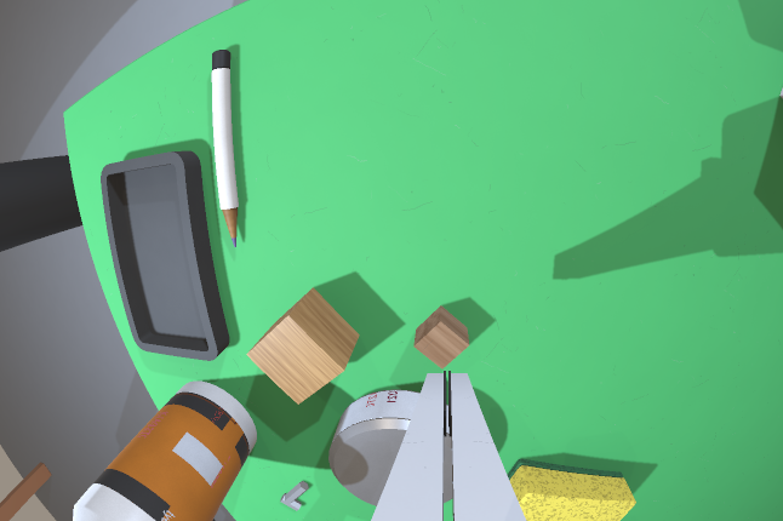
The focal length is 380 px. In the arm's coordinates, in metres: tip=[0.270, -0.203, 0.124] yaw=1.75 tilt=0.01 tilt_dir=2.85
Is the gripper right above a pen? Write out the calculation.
Pen: at (224, 139)
Where the gripper would land: (445, 303)
Offset right in the picture: about -0.114 m
Offset up in the picture: about 0.092 m
Picture right, in the arm's axes = (cos(yaw), sin(yaw)) = (cos(1.75), sin(1.75)) = (-0.178, 0.984)
Picture up, in the arm's axes = (-sin(yaw), cos(yaw)) = (-0.984, -0.178)
Move = offset right * picture right + offset up * picture up = -0.114 * (-0.178, 0.984) + 0.092 * (-0.984, -0.178) = (-0.070, -0.129) m
Target = tip + move = (0.270, -0.203) + (-0.070, -0.129) = (0.200, -0.332) m
Length of the move = sqrt((-0.070)^2 + (-0.129)^2) = 0.147 m
Lined up (within 0.02 m)? 0.147 >= 0.02, so no
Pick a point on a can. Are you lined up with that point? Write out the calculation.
Can: at (377, 442)
Where the gripper would land: (445, 303)
Offset right in the picture: about -0.038 m
Offset up in the picture: about -0.069 m
Picture right, in the arm's axes = (cos(yaw), sin(yaw)) = (cos(1.75), sin(1.75)) = (-0.178, 0.984)
Picture up, in the arm's axes = (-sin(yaw), cos(yaw)) = (-0.984, -0.178)
Move = offset right * picture right + offset up * picture up = -0.038 * (-0.178, 0.984) + (-0.069) * (-0.984, -0.178) = (0.075, -0.025) m
Target = tip + move = (0.270, -0.203) + (0.075, -0.025) = (0.345, -0.228) m
Length of the move = sqrt(0.075^2 + (-0.025)^2) = 0.079 m
Lined up (within 0.02 m)? 0.079 >= 0.02, so no
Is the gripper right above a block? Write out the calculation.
Block: at (441, 337)
Where the gripper would land: (445, 303)
Offset right in the picture: about -0.002 m
Offset up in the picture: about -0.010 m
Picture right, in the arm's axes = (cos(yaw), sin(yaw)) = (cos(1.75), sin(1.75)) = (-0.178, 0.984)
Picture up, in the arm's axes = (-sin(yaw), cos(yaw)) = (-0.984, -0.178)
Move = offset right * picture right + offset up * picture up = -0.002 * (-0.178, 0.984) + (-0.010) * (-0.984, -0.178) = (0.010, 0.000) m
Target = tip + move = (0.270, -0.203) + (0.010, 0.000) = (0.280, -0.203) m
Length of the move = sqrt(0.010^2 + 0.000^2) = 0.010 m
Lined up (within 0.02 m)? 0.010 < 0.02, so yes
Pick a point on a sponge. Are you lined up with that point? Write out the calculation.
Sponge: at (569, 492)
Where the gripper would land: (445, 303)
Offset right in the picture: about 0.081 m
Offset up in the picture: about -0.133 m
Picture right, in the arm's axes = (cos(yaw), sin(yaw)) = (cos(1.75), sin(1.75)) = (-0.178, 0.984)
Picture up, in the arm's axes = (-sin(yaw), cos(yaw)) = (-0.984, -0.178)
Move = offset right * picture right + offset up * picture up = 0.081 * (-0.178, 0.984) + (-0.133) * (-0.984, -0.178) = (0.116, 0.103) m
Target = tip + move = (0.270, -0.203) + (0.116, 0.103) = (0.386, -0.100) m
Length of the move = sqrt(0.116^2 + 0.103^2) = 0.155 m
Lined up (within 0.02 m)? 0.155 >= 0.02, so no
